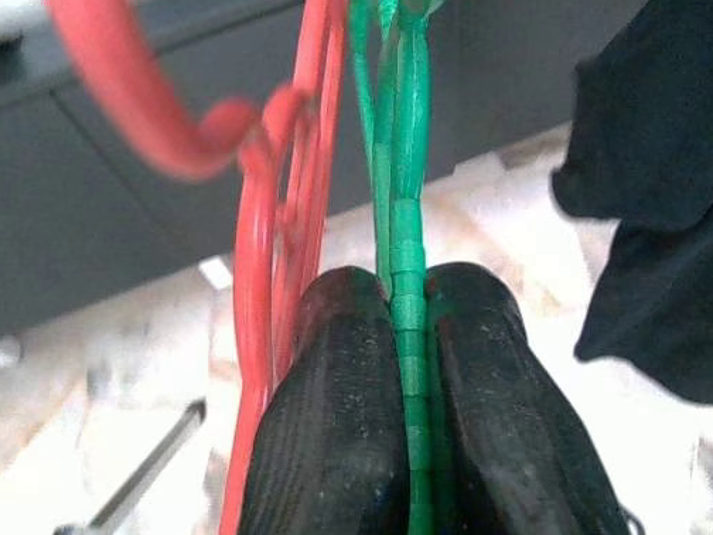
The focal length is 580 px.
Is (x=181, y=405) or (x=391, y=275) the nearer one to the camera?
(x=391, y=275)

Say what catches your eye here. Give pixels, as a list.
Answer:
- green hanger (401,218)
- red hanger (273,256)

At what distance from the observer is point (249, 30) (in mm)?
457

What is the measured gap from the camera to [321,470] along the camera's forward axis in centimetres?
5.6

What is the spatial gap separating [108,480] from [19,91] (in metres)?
0.635

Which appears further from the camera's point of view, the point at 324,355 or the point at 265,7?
the point at 265,7

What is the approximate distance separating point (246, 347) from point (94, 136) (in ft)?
1.554

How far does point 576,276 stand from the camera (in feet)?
2.962

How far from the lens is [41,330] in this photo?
1.011 m

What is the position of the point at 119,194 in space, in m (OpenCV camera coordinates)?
(-0.236, -0.073, 0.572)

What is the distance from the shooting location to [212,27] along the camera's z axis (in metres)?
0.463

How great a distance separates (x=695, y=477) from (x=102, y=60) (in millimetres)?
899

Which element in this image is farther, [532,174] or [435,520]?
[532,174]

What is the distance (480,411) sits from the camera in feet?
0.200

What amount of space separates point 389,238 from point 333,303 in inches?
0.90

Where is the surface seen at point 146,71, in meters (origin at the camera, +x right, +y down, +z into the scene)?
(-0.026, -0.025, 0.071)

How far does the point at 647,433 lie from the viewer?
79.6 cm

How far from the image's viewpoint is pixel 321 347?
69mm
